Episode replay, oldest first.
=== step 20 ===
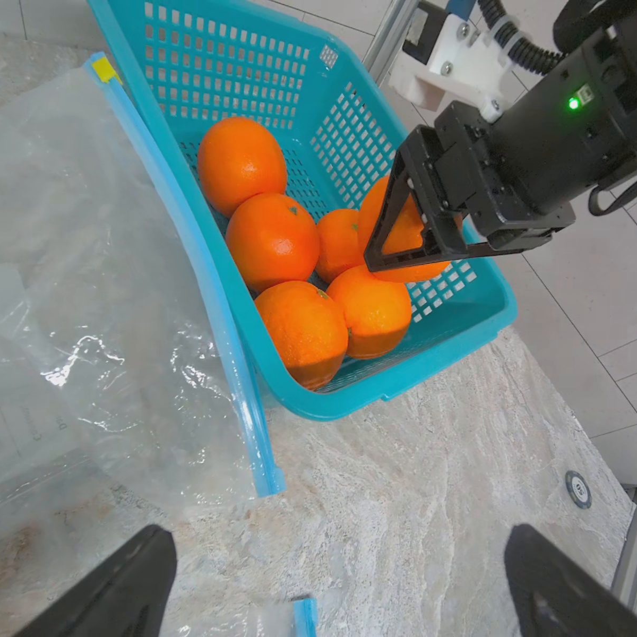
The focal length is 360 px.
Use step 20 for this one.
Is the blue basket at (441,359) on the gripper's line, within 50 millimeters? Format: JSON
{"value": false}
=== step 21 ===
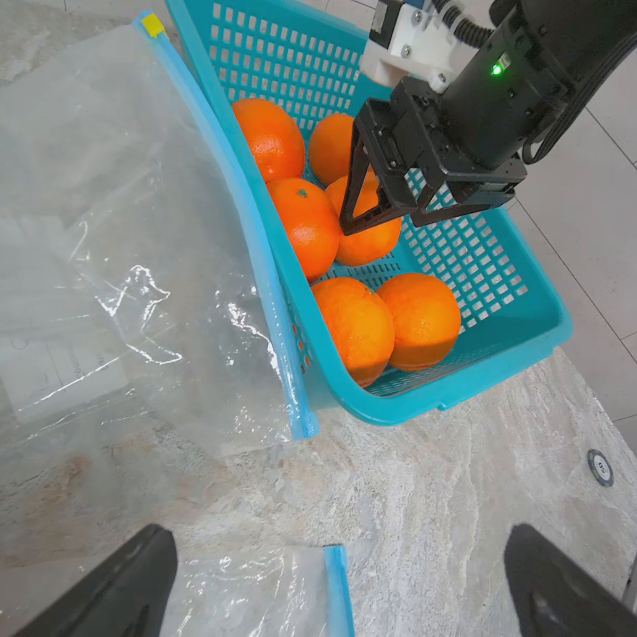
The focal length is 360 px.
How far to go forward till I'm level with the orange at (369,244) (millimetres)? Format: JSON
{"value_mm": 232}
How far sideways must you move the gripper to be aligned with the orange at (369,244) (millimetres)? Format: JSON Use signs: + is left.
{"left_mm": -20}
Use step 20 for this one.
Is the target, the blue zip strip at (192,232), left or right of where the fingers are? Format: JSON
{"value": "left"}
